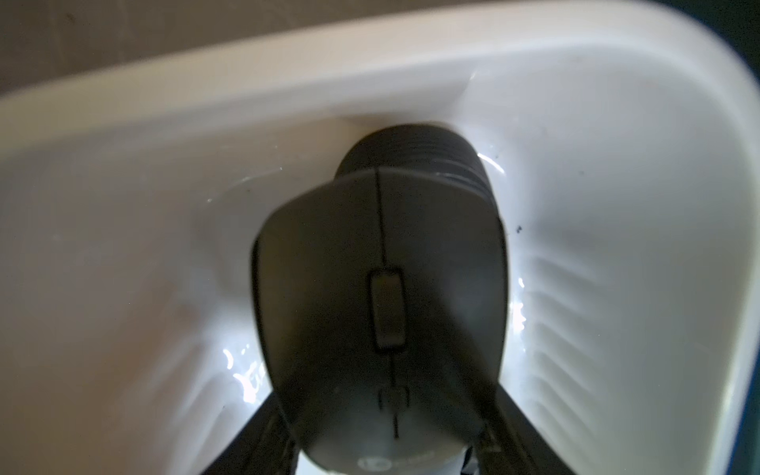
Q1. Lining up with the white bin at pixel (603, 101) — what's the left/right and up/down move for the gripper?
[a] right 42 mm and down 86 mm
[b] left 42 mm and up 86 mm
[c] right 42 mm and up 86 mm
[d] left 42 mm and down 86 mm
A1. [c]

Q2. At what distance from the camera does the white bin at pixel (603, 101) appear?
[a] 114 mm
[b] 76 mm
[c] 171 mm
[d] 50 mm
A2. [d]

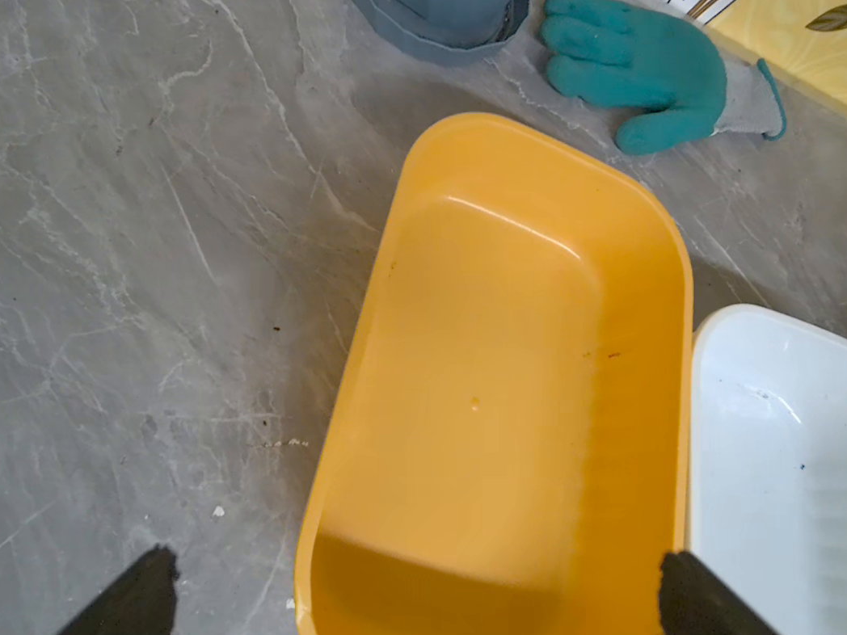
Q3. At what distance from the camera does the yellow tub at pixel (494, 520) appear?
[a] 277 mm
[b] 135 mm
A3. [a]

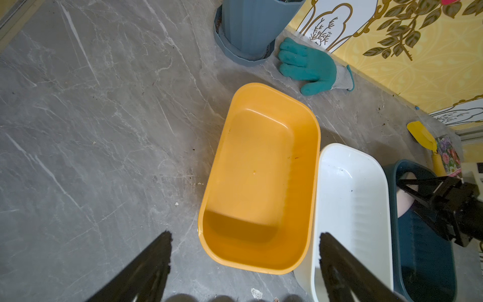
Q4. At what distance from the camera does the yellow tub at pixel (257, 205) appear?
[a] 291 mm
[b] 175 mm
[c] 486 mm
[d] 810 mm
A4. [a]

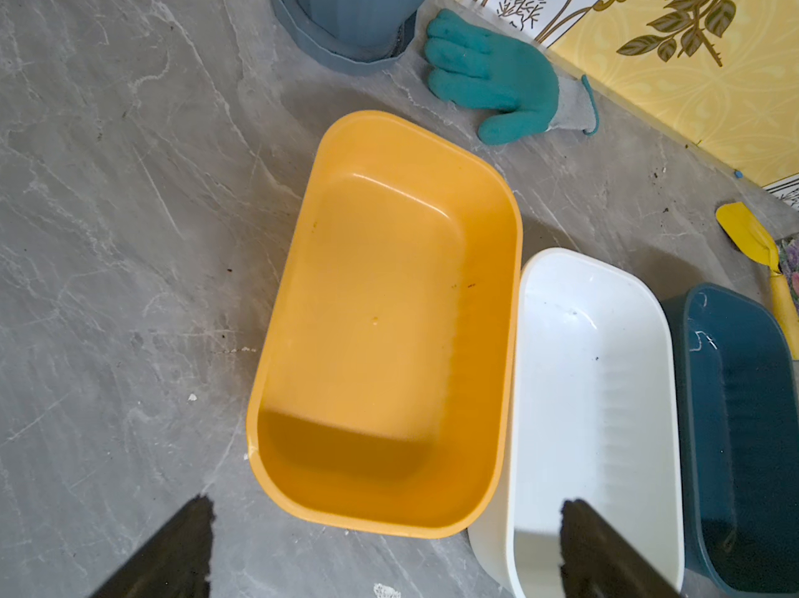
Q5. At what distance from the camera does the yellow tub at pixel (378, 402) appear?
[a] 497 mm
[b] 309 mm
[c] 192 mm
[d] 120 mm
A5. [b]

